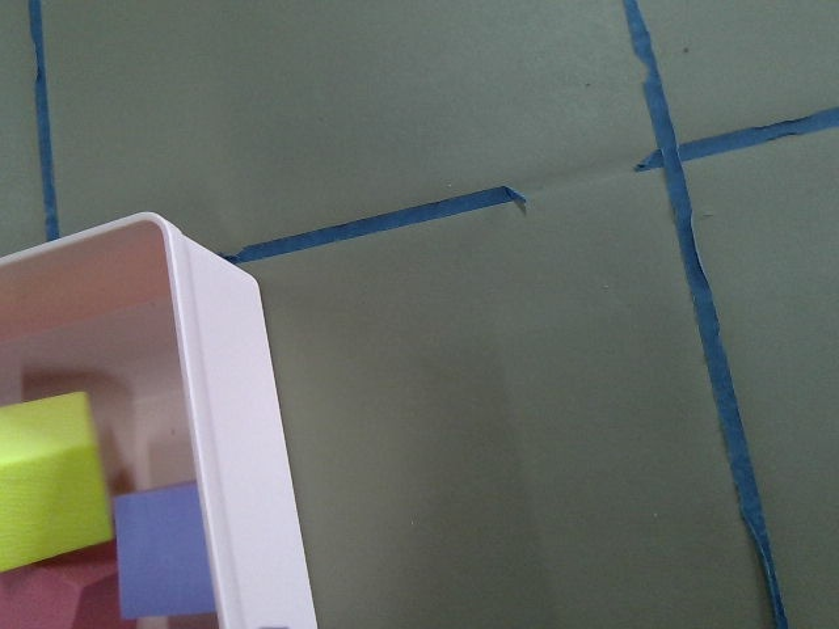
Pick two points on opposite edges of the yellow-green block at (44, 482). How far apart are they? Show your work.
Physical size ≈ 8.2 cm
Edges: (29, 403), (58, 553)
Size in the image = √((58 - 29)² + (553 - 403)²) = 153 px
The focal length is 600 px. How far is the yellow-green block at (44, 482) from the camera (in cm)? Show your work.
Distance from the camera = focal length · physical size / size in the image = 600 · 8.2 / 153 = 32.2 cm
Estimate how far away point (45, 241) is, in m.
0.42
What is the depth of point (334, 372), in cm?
36.2
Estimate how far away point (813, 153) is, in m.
0.32
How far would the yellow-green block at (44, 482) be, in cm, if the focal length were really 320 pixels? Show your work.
Distance from the camera = focal length · physical size / size in the image = 320 · 8.2 / 153 = 17.2 cm
